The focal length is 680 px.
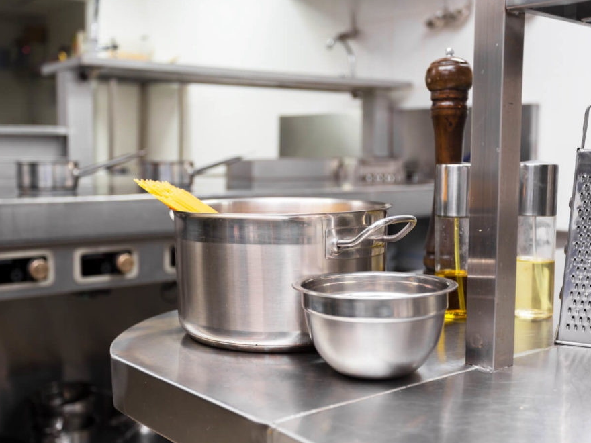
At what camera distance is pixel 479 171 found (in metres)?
0.67

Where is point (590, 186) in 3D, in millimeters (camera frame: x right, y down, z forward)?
(344, -40, 789)

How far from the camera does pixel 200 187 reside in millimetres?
2567

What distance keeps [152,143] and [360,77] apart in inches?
113

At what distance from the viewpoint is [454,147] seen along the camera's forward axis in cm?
87

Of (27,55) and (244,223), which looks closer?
(244,223)

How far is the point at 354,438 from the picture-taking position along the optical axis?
504 millimetres

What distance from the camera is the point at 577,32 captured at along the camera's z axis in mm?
3005

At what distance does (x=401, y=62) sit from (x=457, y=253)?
3449mm

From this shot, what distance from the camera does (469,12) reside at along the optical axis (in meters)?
3.54

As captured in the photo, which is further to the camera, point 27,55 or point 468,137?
point 27,55

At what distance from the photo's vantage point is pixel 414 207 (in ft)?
8.83

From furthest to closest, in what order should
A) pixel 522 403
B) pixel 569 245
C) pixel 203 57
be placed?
pixel 203 57 → pixel 569 245 → pixel 522 403

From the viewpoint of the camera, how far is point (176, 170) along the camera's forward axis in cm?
239

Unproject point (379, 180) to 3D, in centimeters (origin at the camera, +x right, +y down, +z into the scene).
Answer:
(42, -20, 341)

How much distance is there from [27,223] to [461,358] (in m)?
1.39

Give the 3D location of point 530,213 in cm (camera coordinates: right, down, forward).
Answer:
(27, -1, 78)

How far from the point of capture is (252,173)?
3.12 metres

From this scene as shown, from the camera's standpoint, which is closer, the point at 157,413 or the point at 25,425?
the point at 157,413

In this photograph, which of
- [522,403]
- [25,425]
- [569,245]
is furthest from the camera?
[25,425]

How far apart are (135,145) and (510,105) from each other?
6.13 metres

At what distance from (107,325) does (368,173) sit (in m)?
1.50

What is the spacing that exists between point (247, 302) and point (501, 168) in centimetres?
28
